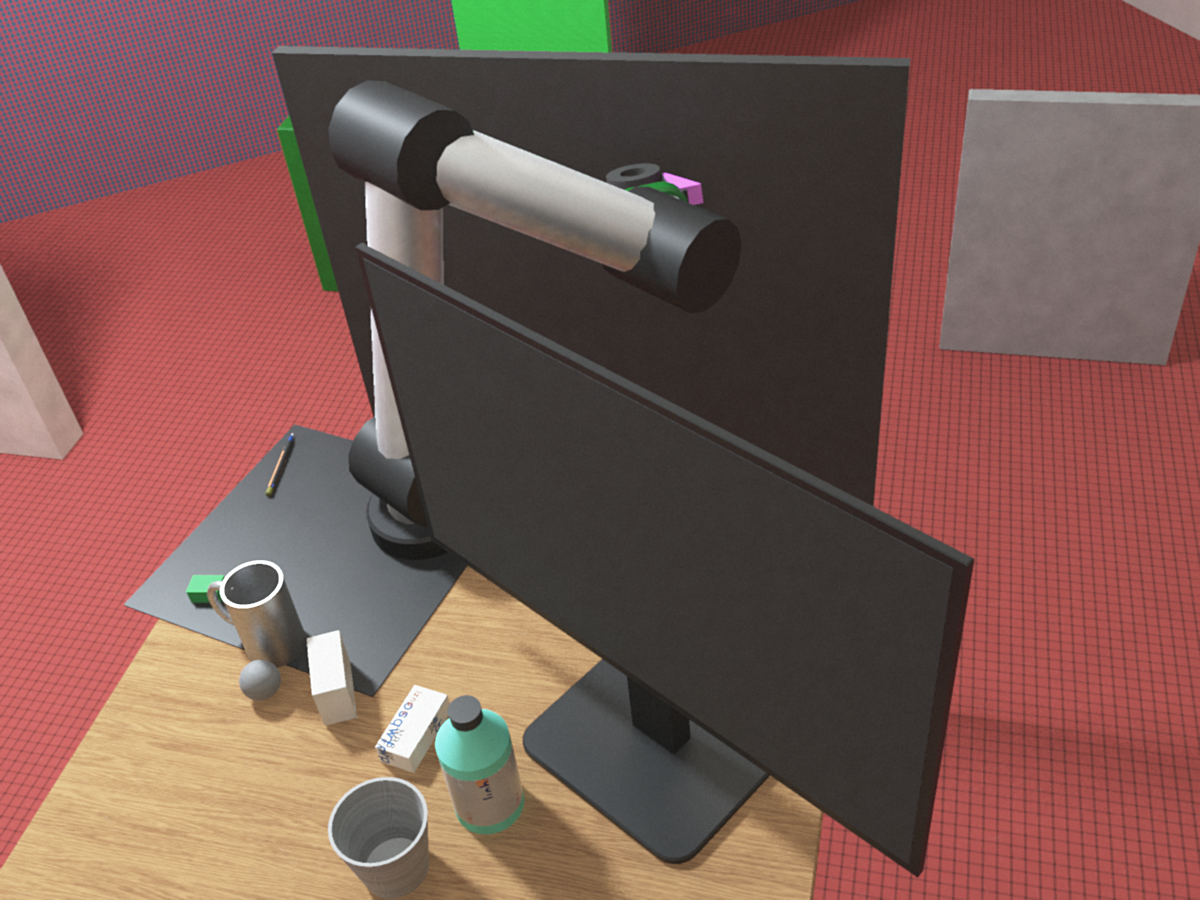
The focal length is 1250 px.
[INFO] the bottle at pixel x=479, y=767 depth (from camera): 4 ft
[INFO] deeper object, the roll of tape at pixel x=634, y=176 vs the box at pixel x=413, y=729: The roll of tape
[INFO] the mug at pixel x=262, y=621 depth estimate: 4 ft
